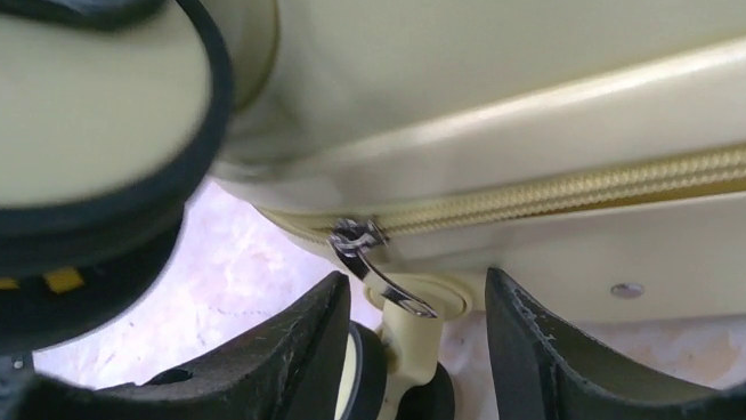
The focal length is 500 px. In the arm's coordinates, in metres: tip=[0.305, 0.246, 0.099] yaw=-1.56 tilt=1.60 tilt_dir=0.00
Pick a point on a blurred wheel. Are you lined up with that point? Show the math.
Blurred wheel: pixel (62, 129)
Where the gripper would land if lowered vertically: (418, 280)
Gap right in the picture ≈ -0.004 m
Gap up in the picture ≈ -0.036 m (as if seen from straight overhead; perspective puts the point's pixel above the landing spot)
Picture right, in the arm's axes = (cos(yaw), sin(yaw)) = (cos(-1.56), sin(-1.56)) = (0.011, -1.000)
Picture up, in the arm's axes = (-sin(yaw), cos(yaw)) = (1.000, 0.011)
Move = gap right · picture right + gap up · picture up = -0.004 · (0.011, -1.000) + (-0.036) · (1.000, 0.011) = (-0.036, 0.004) m
New position = tip + move = (0.305, 0.246) + (-0.036, 0.004) = (0.269, 0.250) m
Length of the move = √((-0.036)² + 0.004²) = 0.036 m
Lined up (within 0.02 m)? 0.036 ≥ 0.02, so no
